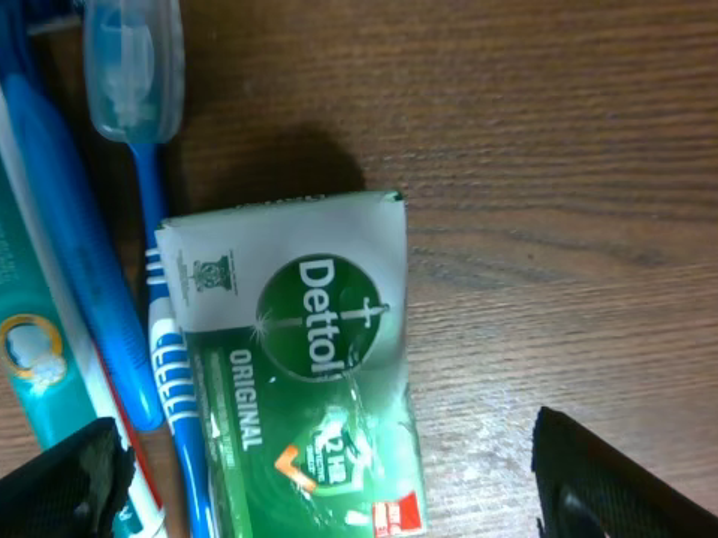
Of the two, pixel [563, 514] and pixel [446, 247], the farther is pixel [446, 247].
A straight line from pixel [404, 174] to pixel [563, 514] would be 3.4 inches long.
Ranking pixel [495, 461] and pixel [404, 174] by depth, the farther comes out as pixel [495, 461].
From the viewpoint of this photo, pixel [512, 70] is 5.4 inches away.
